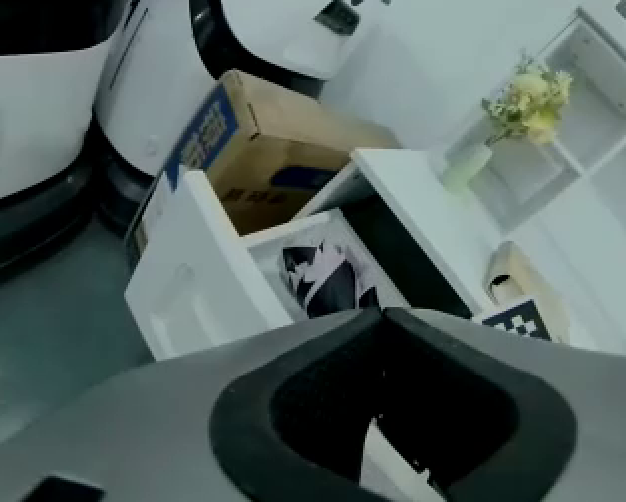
Prompt: How far off is the spot at pixel (589,114) from whoever took this picture?
Response: roughly 0.59 m

Prompt: Tell me the distance from the viewpoint to the spot at pixel (272,257).
Response: roughly 0.46 m

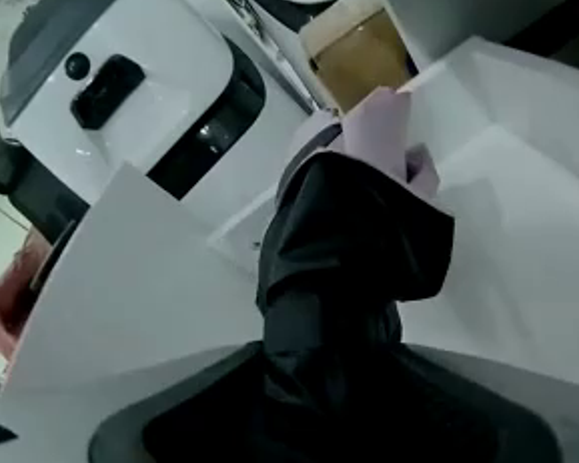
Prompt: How far off is the spot at pixel (433,95) from whoever took this picture?
Response: roughly 0.23 m

Prompt: Tell me the distance from the viewpoint to the spot at pixel (161,127).
Response: roughly 0.66 m

